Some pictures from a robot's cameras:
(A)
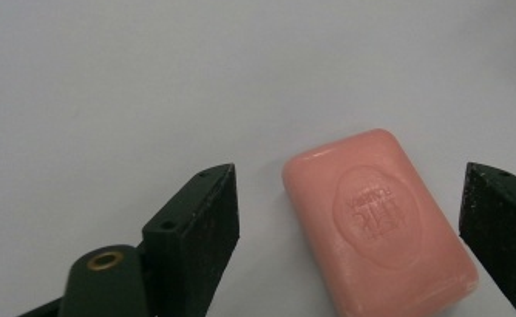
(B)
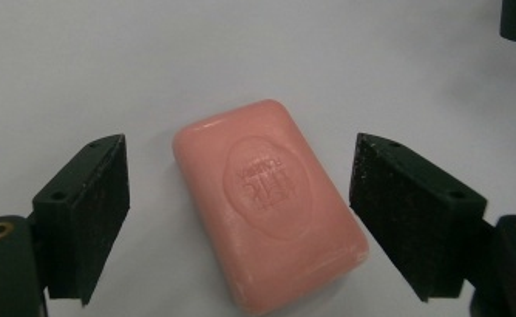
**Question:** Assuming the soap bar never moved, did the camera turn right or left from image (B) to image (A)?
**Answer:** left

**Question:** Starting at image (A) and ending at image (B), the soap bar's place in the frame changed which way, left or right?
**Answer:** left

